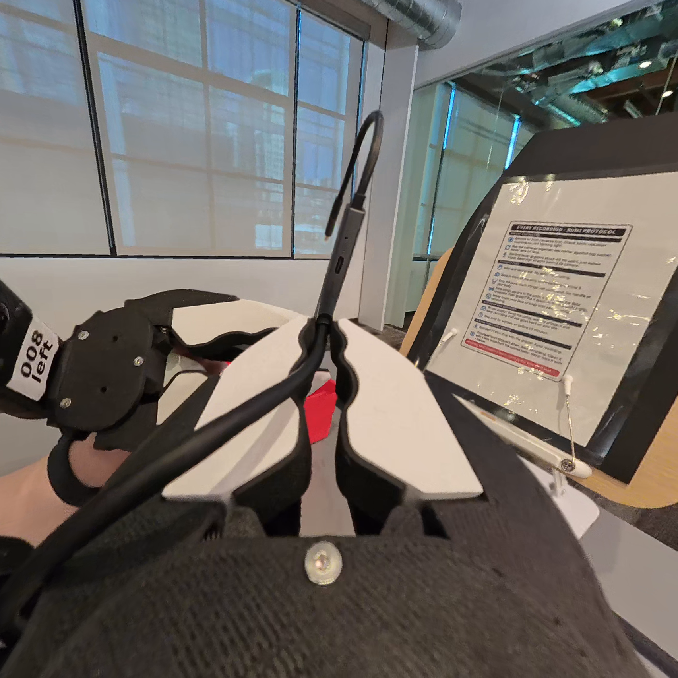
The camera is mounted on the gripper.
Question: Kindly provide the distance between the point at [483, 211] and the point at [292, 119]. Give it in cm.
Answer: 311

Question: How far into the scene is the point at [292, 119], counting from the camera in cm?
Answer: 292

Question: Identify whichever of the point at [460, 272] and the point at [178, 45] lies farther from the camera.
Answer: point at [178, 45]

Question: the depth at the point at [483, 211] in cm?
Answer: 47

Question: If I'm looking through this camera, how far away is the point at [396, 29] in cm?
Answer: 302

Question: Measure the straight-line distance from the point at [178, 45] to the point at [396, 29]. Give it in cm.
Answer: 200

Question: In this picture, how far from the camera is the point at [43, 28] in cm?
Answer: 187

